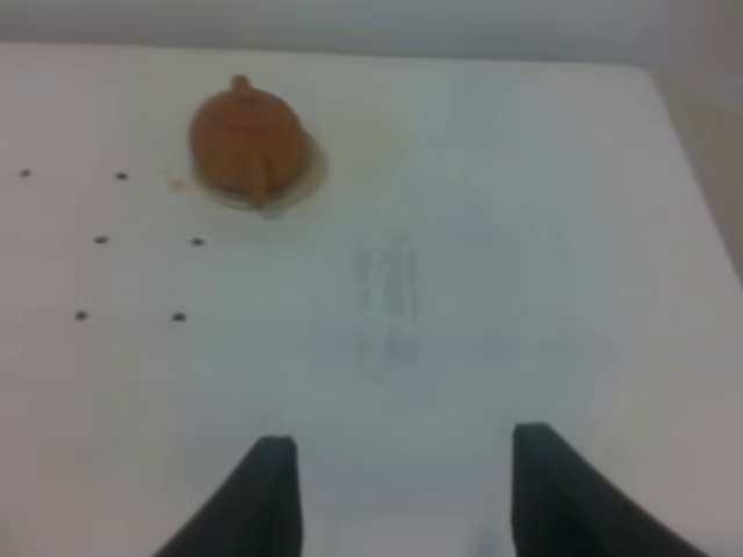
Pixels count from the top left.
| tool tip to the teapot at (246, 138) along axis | 43.2 cm |
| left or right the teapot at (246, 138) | left |
